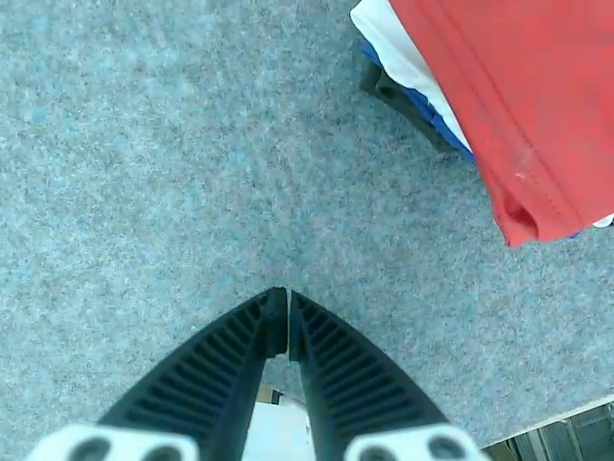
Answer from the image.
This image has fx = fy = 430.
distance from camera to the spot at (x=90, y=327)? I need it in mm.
248 mm

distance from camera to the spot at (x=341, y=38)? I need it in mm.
220 mm

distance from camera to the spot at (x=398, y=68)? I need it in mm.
187 mm

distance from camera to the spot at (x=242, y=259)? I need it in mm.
241 mm

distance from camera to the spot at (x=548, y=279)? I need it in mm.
249 mm

